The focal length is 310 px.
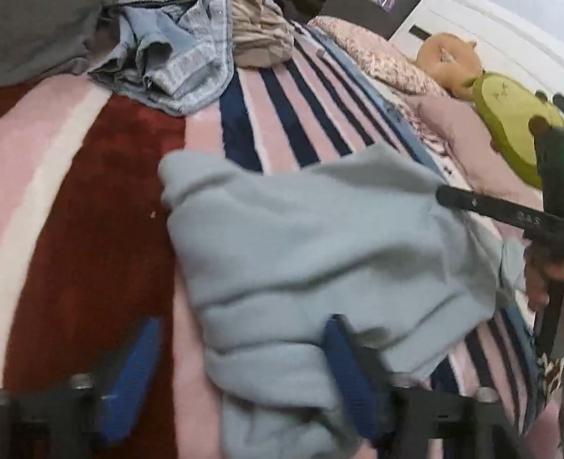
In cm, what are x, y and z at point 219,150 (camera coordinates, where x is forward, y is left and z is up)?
(23.4, 4.8, 6.3)

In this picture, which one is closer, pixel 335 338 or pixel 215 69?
pixel 335 338

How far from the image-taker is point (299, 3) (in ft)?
4.622

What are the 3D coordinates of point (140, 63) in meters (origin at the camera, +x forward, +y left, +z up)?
(0.223, 0.120, 0.149)

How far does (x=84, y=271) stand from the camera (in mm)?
121

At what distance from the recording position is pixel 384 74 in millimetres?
820

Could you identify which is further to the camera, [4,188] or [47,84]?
[47,84]

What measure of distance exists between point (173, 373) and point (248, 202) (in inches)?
3.35

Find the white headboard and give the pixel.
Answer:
(495, 32)

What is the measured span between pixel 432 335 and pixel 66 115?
11.78 inches

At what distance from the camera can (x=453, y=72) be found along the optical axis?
888 mm

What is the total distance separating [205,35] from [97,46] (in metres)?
0.141

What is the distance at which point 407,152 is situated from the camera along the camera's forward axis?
494mm

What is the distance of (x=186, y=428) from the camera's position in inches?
3.95

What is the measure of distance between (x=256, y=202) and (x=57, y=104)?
191 mm

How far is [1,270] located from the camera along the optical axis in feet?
0.316

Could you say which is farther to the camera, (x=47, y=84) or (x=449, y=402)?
(x=47, y=84)

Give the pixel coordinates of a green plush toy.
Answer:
(515, 122)

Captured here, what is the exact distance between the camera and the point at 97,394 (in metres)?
0.062
